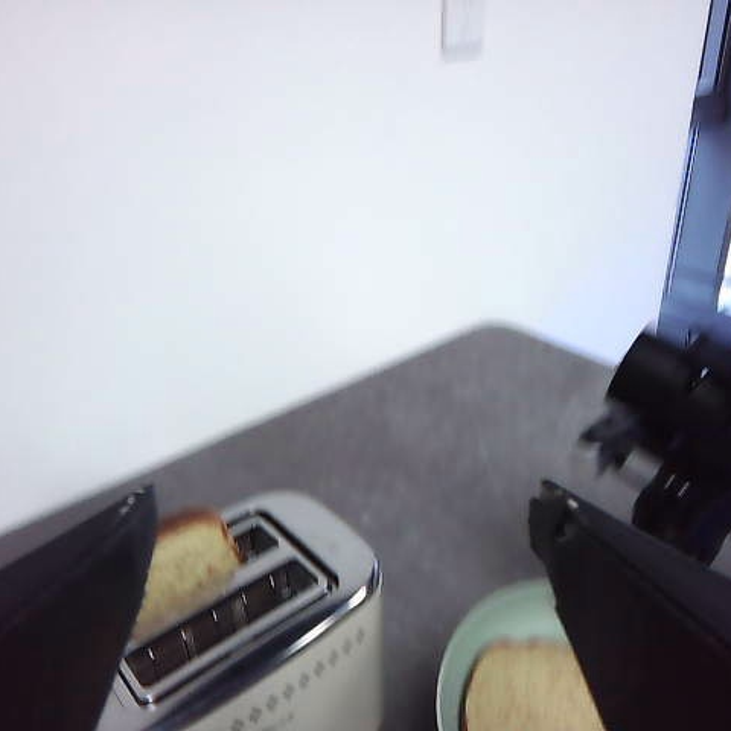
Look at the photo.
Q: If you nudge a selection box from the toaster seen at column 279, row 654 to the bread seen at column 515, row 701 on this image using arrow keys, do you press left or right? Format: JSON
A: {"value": "right"}
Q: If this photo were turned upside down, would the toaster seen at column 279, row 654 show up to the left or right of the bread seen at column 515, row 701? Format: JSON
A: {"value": "right"}
